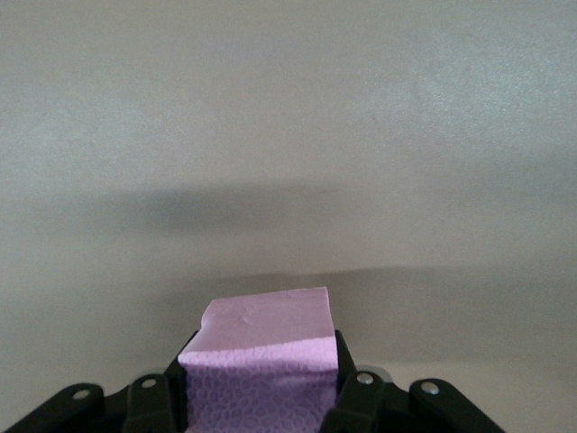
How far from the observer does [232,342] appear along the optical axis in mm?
126

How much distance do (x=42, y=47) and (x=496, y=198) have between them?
30.5 centimetres

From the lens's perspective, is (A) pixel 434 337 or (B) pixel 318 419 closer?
(B) pixel 318 419

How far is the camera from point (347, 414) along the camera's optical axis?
89mm

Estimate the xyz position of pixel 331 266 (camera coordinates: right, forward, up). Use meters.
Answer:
(0.027, 0.229, -0.032)

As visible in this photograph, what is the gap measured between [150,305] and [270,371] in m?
0.163

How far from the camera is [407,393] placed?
0.113 m

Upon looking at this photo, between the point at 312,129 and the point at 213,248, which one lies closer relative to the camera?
the point at 312,129

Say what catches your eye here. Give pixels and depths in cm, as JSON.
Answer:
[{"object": "pink block", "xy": [261, 361], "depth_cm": 11.9}]

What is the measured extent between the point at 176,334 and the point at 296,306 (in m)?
0.138

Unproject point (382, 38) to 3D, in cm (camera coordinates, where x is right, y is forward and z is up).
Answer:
(5.3, 20.1, 10.4)

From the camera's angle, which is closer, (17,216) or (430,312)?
(430,312)

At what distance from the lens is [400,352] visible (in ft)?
0.763

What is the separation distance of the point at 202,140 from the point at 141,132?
0.140ft

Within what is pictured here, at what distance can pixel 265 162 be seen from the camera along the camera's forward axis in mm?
222

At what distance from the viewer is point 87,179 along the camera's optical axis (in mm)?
241

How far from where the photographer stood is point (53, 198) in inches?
9.72

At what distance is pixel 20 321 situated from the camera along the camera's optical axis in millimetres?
270
